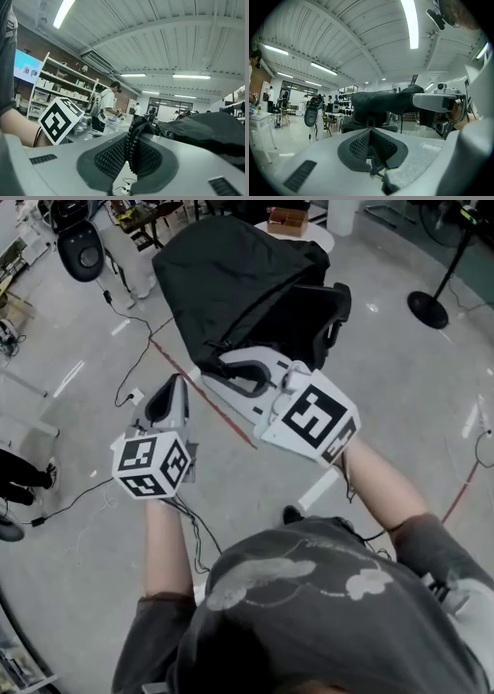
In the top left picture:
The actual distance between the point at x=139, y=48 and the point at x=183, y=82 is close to 2.69 m.
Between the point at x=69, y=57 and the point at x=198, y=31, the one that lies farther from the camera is the point at x=69, y=57.
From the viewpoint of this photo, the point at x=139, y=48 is 2.12 m away.
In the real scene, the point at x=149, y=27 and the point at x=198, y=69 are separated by 2.22 m, point to point.
